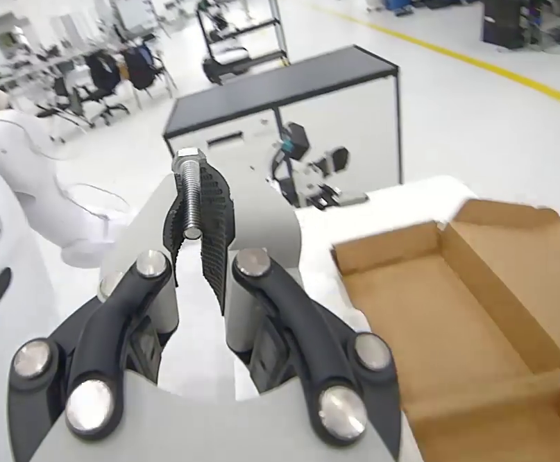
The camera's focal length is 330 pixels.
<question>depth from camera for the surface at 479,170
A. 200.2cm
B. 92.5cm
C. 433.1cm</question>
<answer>A.</answer>
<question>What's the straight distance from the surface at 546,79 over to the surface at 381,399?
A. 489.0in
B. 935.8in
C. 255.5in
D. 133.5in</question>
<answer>D.</answer>
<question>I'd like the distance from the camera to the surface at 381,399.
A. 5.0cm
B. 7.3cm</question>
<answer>B.</answer>
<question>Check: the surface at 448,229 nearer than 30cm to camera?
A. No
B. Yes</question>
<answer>A.</answer>
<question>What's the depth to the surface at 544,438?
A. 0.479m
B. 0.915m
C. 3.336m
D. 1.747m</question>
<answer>A.</answer>
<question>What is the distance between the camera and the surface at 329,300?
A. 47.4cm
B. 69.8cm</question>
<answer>B.</answer>
